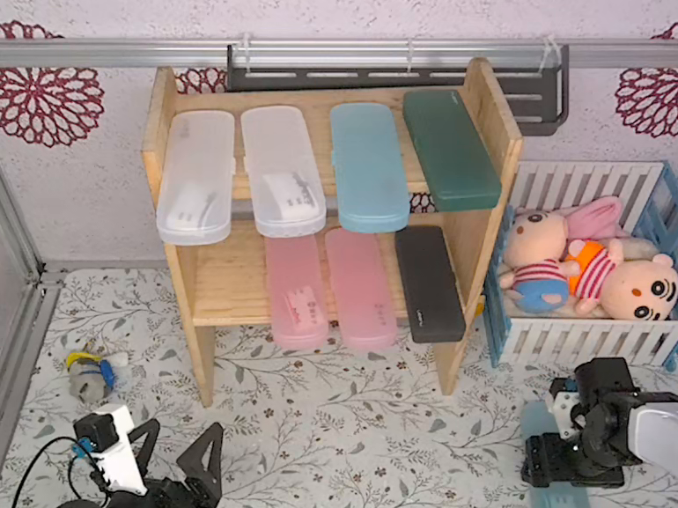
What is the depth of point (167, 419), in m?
1.032
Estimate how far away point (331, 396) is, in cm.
105.8
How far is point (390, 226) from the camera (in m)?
0.672
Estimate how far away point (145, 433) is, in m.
0.753
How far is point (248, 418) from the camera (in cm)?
103.3
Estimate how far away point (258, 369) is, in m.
1.093
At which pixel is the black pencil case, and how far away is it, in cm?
(432, 294), 89.6 cm
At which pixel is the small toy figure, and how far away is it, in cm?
(91, 379), 101.8 cm
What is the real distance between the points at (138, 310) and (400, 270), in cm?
50.2
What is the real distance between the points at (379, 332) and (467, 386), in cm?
28.6
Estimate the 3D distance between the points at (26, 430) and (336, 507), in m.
0.493
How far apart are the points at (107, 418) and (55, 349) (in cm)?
55.0
